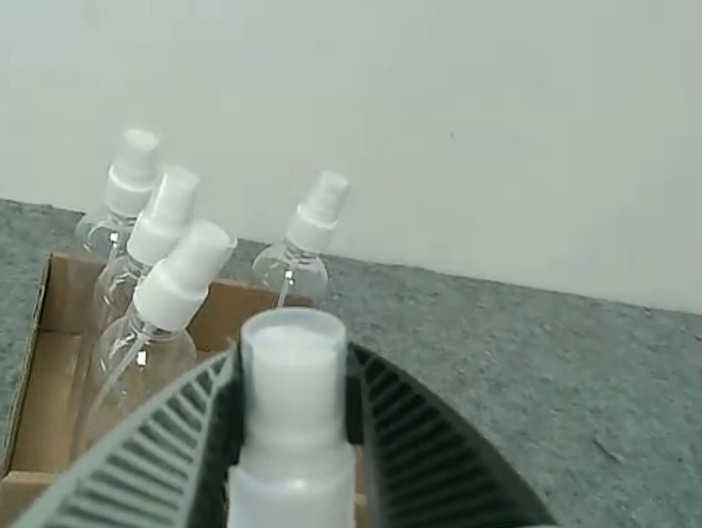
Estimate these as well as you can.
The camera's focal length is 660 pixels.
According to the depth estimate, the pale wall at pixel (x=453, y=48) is 58.2 cm from the camera.
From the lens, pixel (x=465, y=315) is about 65.6 cm away.
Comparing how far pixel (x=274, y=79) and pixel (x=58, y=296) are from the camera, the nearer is pixel (x=58, y=296).
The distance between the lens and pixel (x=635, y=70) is 63.6 cm.
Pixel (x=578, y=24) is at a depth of 59.2 cm.
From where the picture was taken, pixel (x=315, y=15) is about 53.2 cm away.
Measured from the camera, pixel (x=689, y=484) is 56.7 cm away.
